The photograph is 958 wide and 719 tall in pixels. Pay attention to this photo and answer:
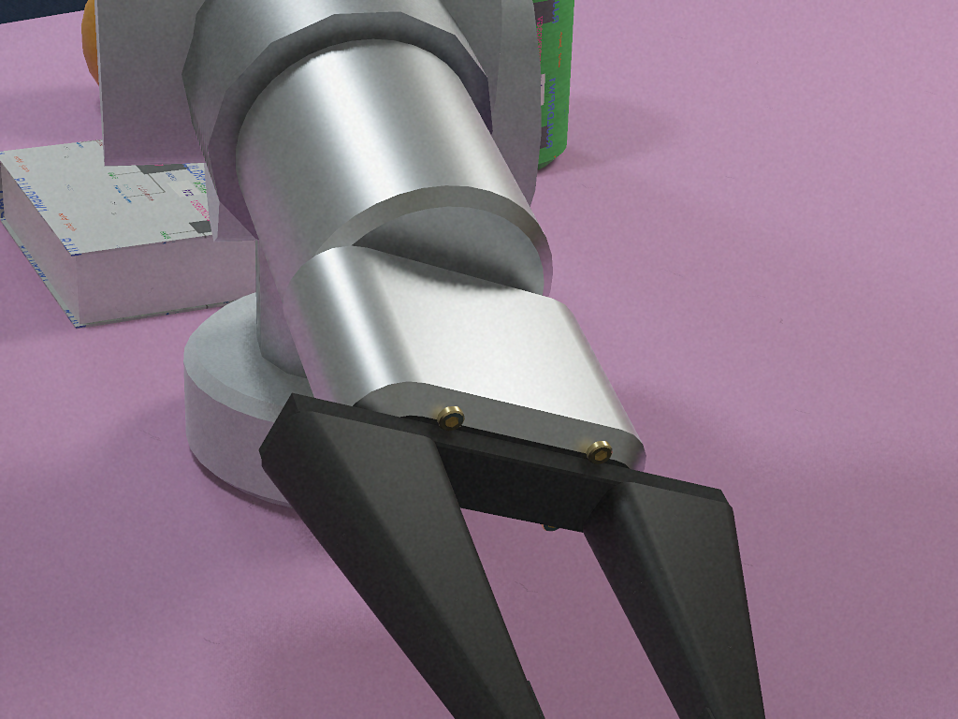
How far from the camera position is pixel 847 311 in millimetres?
783

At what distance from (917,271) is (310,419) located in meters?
0.521

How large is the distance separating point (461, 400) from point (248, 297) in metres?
0.330

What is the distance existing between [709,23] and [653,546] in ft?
2.674

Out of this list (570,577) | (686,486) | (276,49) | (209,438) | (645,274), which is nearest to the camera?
(686,486)

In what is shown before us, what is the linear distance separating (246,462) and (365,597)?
0.297m

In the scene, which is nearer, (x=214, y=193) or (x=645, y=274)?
(x=214, y=193)

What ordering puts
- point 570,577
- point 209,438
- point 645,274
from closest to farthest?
point 570,577
point 209,438
point 645,274

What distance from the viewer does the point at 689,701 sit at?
1.151 feet

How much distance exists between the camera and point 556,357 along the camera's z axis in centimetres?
40.0

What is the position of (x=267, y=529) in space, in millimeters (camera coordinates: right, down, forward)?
(-65, 52, 618)

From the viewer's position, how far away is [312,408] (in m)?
0.351

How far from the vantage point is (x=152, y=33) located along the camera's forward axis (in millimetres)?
466

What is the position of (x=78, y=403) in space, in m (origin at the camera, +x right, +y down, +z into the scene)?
(-0.138, 0.015, 0.690)

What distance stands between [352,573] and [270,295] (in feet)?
1.002

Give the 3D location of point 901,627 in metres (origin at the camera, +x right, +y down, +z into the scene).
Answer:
(0.121, 0.077, 0.578)

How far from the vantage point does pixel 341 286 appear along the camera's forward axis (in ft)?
1.263

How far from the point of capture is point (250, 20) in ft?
1.471

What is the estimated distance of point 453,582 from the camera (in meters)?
0.333

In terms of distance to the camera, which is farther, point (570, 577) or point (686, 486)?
point (570, 577)

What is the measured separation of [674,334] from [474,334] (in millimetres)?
376

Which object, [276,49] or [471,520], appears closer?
[276,49]

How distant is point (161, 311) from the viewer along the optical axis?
29.92 inches
